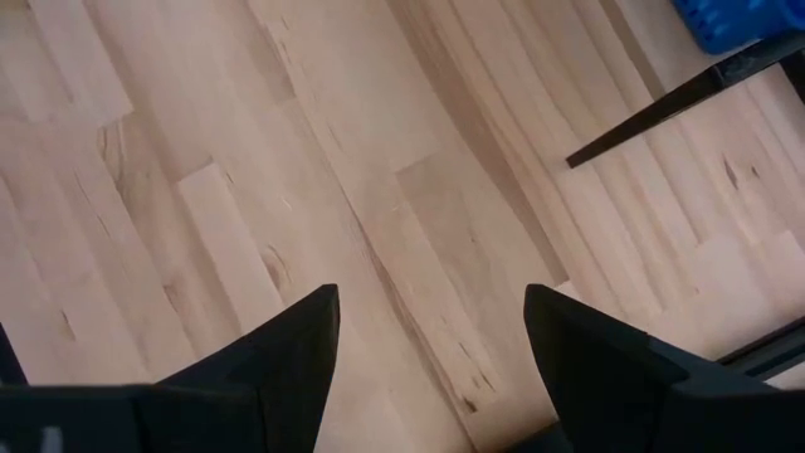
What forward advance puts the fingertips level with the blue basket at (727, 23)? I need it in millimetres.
Close to 119 mm.
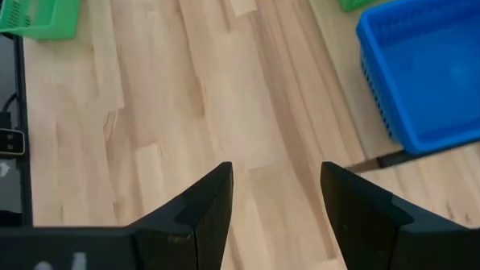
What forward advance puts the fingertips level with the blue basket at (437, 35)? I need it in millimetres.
Close to 161 mm.
